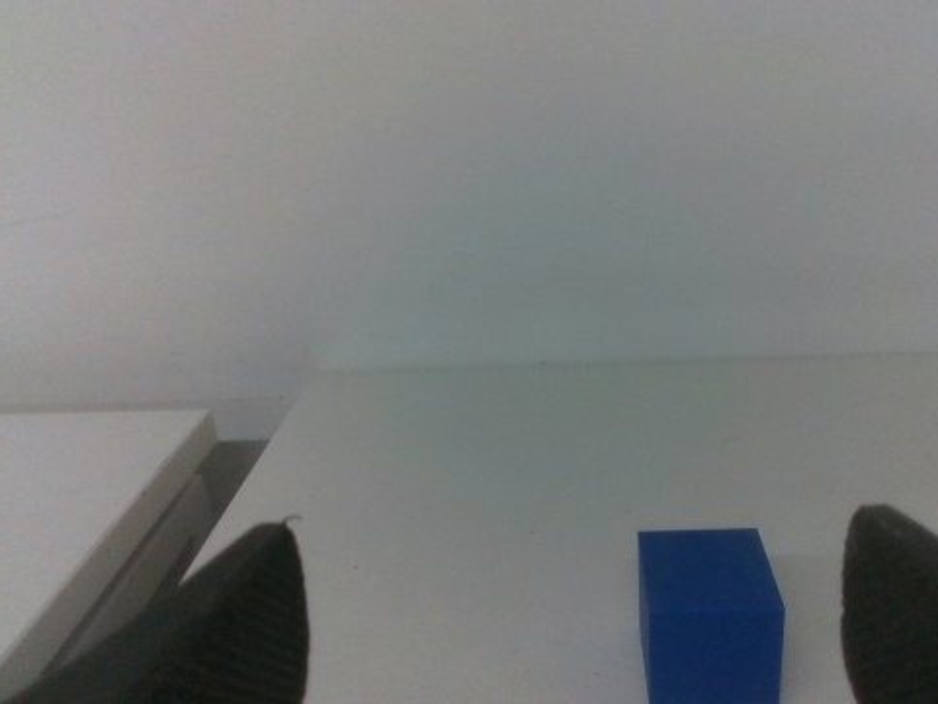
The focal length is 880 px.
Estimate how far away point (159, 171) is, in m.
0.602
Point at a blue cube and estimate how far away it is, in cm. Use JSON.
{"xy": [712, 605], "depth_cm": 31.8}
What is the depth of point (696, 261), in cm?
61.1
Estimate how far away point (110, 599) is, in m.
0.479
